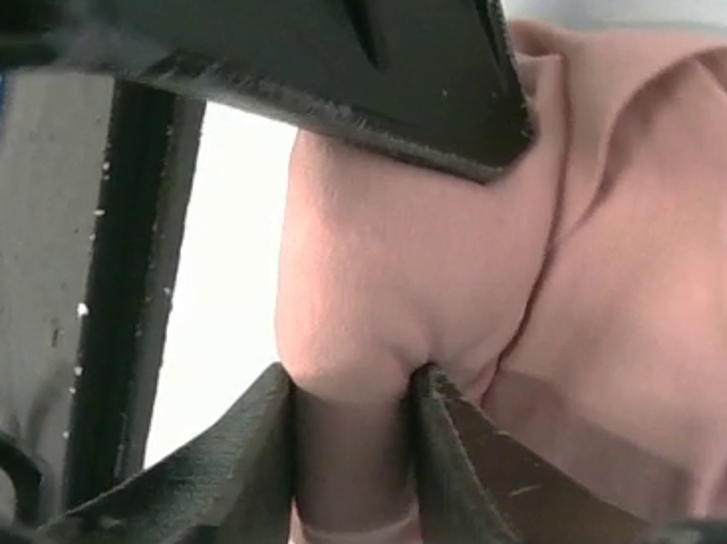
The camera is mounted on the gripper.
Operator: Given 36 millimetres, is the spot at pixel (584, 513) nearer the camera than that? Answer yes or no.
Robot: No
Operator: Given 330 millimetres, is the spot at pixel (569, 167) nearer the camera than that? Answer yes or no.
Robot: Yes
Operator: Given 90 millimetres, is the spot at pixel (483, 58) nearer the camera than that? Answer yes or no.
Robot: No
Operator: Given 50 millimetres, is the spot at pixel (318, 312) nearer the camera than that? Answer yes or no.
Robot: No
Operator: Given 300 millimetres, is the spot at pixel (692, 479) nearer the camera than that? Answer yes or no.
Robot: Yes
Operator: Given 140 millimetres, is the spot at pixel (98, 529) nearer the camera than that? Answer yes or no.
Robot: Yes
